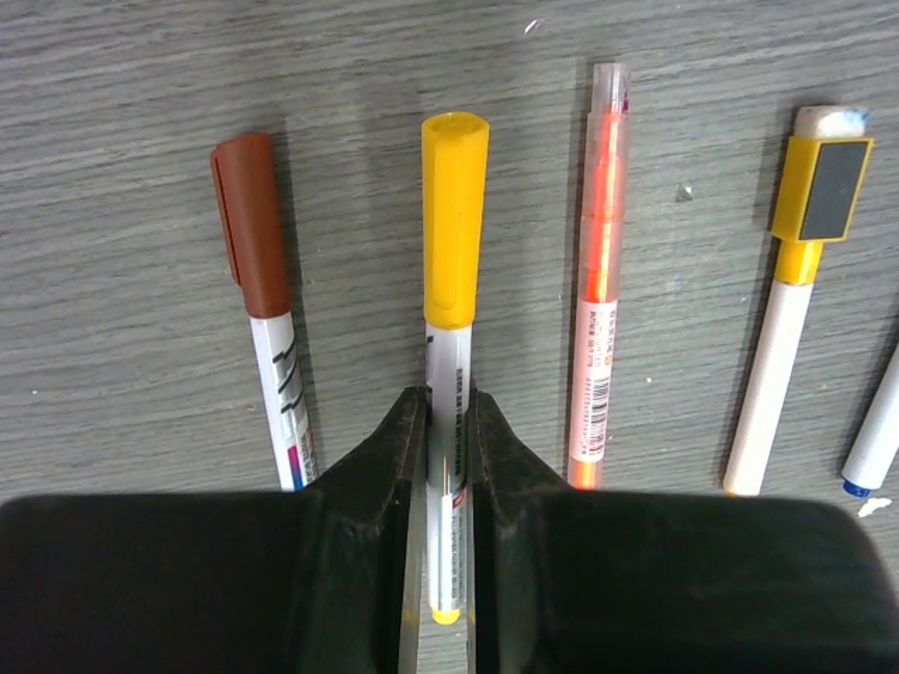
### You're trying to reach the orange pen at column 604, row 254. Move left or right?
Looks like right.

### What's the along-axis gap between the gripper tips and the yellow-and-black cap? (in meters)
The yellow-and-black cap is 0.023 meters ahead.

### Estimate the distance between the fingertips and the brown-capped pen at column 253, row 239. (in meters)
The gap is 0.063 meters.

### Please find the distance between the yellow-capped pen at column 455, row 197 and the gripper's fingertips. (in meters)
About 0.064 meters.

### How far is the orange pen at column 604, row 254 in front of your fingers, counting only the direction they point? (in meters)
Looks like 0.017 meters.

### I need to line up with the yellow-and-black cap. How far sideways? (in meters)
That's 0.086 meters to the right.

